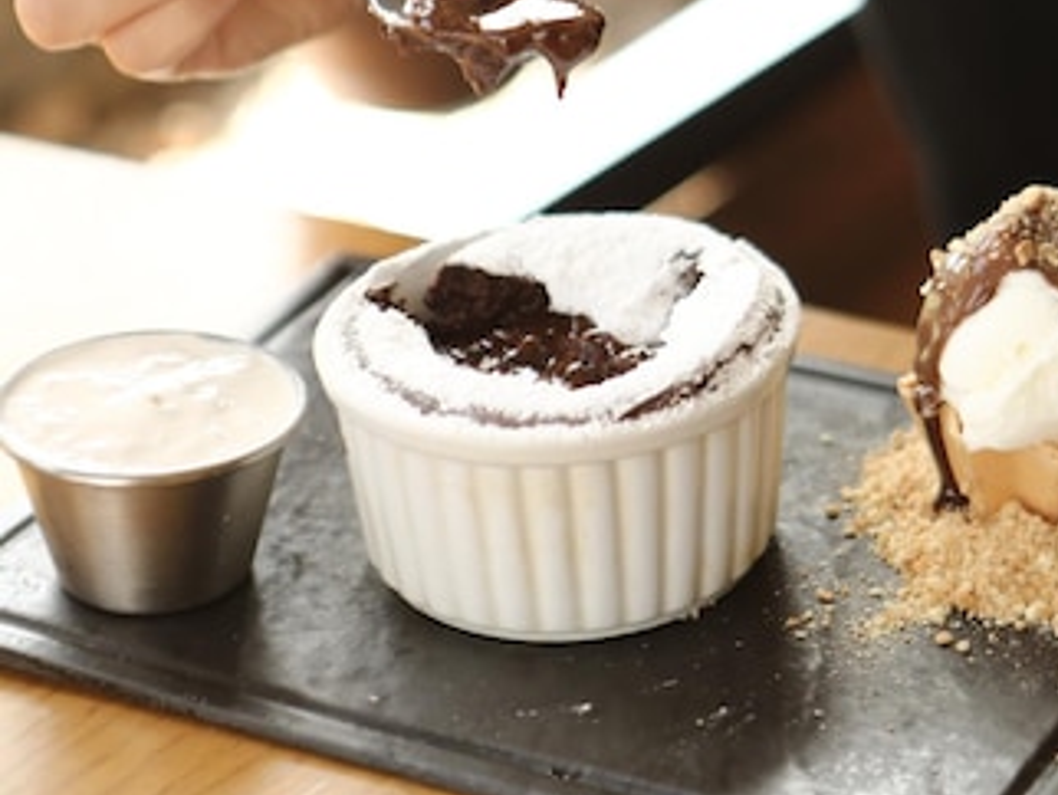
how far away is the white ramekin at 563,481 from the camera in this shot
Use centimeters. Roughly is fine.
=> 76 cm
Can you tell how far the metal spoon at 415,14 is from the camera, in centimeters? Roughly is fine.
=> 82 cm
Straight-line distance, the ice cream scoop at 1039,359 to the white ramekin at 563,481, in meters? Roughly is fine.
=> 0.09 m
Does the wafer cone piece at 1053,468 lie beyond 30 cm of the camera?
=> yes
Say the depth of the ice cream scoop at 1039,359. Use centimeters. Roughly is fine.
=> 77 cm
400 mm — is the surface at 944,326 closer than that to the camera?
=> no
